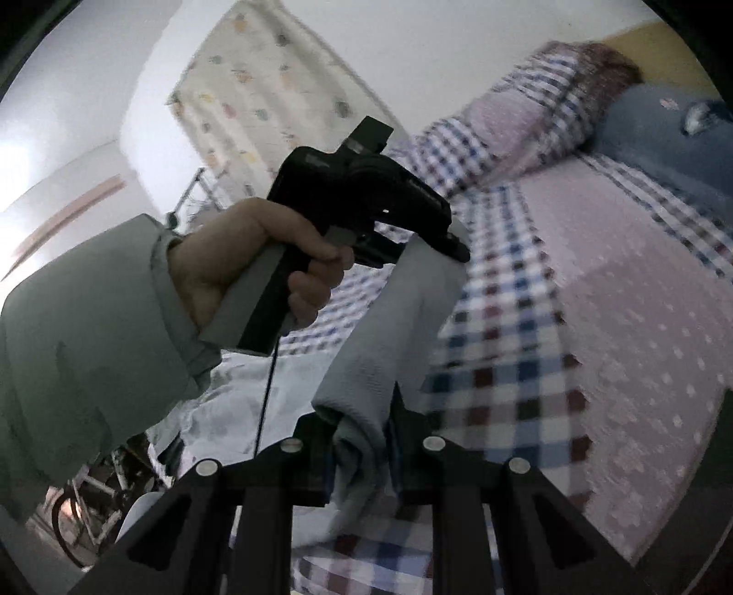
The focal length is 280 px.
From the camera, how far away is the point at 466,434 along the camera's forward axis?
23.0 cm

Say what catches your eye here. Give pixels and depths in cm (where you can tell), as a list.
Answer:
- grey-green sleeve (92, 330)
- patterned curtain (257, 92): 114.2 cm
- checked pillow (527, 119): 54.3 cm

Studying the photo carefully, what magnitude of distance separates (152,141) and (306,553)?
2.759 meters

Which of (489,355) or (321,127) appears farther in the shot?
(321,127)

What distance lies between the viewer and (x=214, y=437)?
0.445m

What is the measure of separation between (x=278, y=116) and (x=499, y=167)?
1234 millimetres

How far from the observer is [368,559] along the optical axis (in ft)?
0.573

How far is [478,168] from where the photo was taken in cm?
69.0

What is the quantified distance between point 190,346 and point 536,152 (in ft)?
2.952

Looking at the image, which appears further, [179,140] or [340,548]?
[179,140]

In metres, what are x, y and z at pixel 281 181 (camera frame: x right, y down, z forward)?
(-0.049, -0.083, 0.153)

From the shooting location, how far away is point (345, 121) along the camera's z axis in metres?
1.159

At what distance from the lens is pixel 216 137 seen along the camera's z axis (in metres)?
1.401

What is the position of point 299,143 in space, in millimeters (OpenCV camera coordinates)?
(-338, -959, 1308)

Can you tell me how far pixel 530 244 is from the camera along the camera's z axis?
416 millimetres

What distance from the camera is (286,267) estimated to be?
0.524ft

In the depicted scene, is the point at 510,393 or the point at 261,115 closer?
the point at 510,393

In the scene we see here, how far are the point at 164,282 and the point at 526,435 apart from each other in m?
0.275
